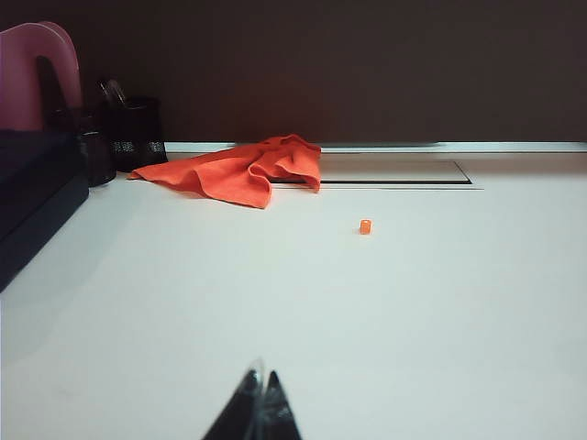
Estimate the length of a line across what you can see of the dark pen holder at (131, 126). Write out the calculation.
True size ≈ 11.2 cm
Opposite edges: (127, 99), (141, 166)
Size in pixels = √((141 - 127)² + (166 - 99)²) = 68 px
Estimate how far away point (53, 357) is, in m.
0.313
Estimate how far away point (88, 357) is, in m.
0.312
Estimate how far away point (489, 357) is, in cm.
30.6
